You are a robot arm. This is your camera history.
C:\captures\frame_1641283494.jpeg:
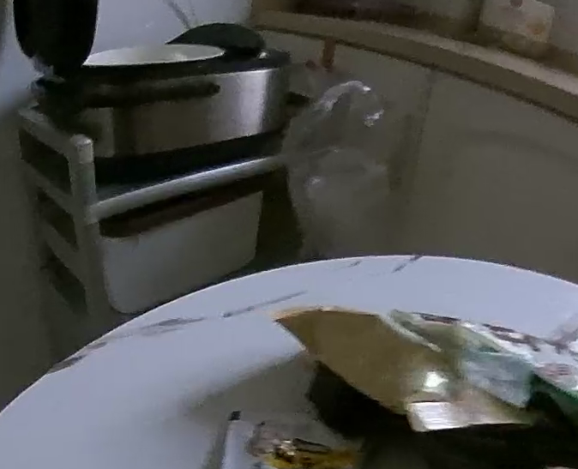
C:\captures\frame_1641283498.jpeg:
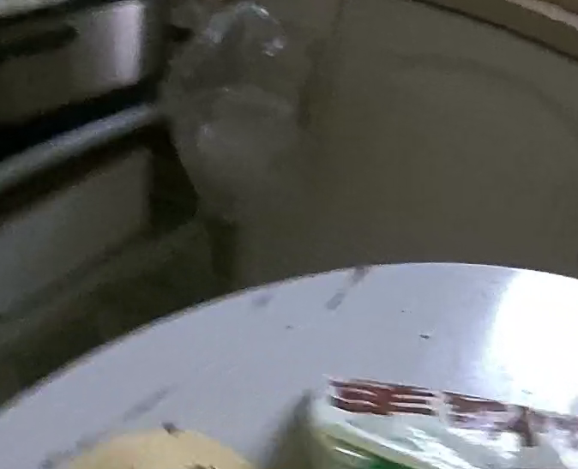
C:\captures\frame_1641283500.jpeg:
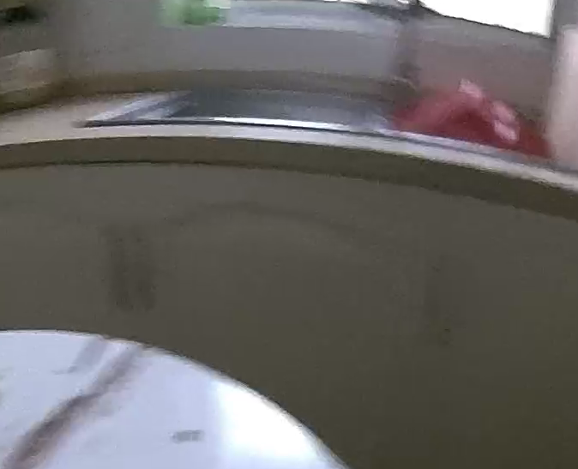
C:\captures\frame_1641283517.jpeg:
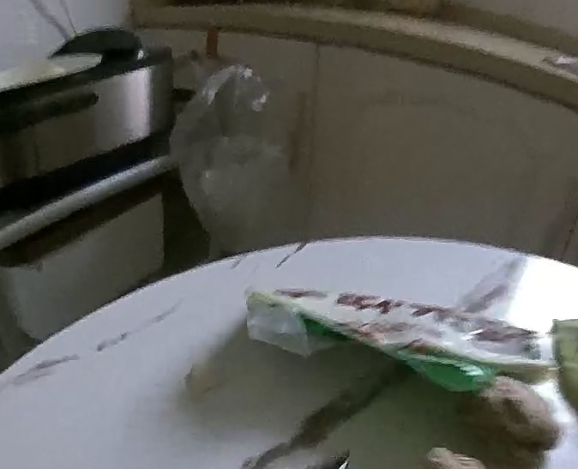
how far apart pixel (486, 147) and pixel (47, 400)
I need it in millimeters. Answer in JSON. {"answer_mm": 635}
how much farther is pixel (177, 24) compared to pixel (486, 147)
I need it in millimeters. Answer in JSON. {"answer_mm": 251}
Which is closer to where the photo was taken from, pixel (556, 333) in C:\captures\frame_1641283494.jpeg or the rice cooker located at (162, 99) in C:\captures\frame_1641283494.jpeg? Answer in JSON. {"answer": "pixel (556, 333) in C:\\captures\\frame_1641283494.jpeg"}
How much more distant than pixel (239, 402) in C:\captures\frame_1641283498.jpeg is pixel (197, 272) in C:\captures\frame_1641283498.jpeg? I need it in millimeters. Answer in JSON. {"answer_mm": 754}
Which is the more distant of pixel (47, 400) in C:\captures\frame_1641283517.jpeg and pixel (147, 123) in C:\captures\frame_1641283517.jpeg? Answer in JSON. {"answer": "pixel (147, 123) in C:\\captures\\frame_1641283517.jpeg"}
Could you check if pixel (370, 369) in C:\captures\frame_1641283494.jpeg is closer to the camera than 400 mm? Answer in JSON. {"answer": true}
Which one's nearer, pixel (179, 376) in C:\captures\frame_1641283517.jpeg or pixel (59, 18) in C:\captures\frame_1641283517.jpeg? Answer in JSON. {"answer": "pixel (179, 376) in C:\\captures\\frame_1641283517.jpeg"}
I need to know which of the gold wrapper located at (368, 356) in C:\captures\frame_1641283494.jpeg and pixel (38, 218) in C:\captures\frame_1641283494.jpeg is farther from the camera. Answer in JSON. {"answer": "pixel (38, 218) in C:\\captures\\frame_1641283494.jpeg"}
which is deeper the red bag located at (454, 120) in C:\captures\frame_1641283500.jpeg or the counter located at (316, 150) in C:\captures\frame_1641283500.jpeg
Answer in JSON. {"answer": "red bag"}
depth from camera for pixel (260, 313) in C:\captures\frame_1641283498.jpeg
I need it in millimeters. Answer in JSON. {"answer_mm": 201}
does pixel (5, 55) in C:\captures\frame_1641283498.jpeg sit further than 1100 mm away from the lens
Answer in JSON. {"answer": false}
